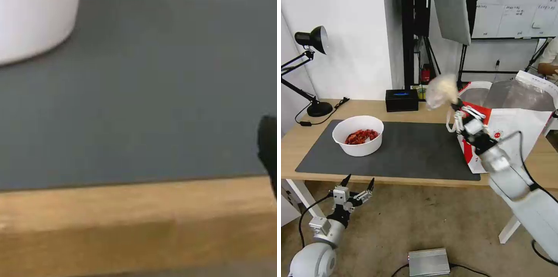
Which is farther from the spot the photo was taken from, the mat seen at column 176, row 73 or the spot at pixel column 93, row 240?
the mat seen at column 176, row 73
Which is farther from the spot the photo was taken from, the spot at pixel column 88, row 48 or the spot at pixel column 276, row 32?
the spot at pixel column 276, row 32
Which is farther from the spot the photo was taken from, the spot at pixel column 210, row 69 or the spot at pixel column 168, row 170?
the spot at pixel column 210, row 69
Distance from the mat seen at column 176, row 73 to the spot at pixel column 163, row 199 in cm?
12.2cm
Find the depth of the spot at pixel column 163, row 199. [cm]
17.6cm
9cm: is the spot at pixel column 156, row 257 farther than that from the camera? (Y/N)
Y
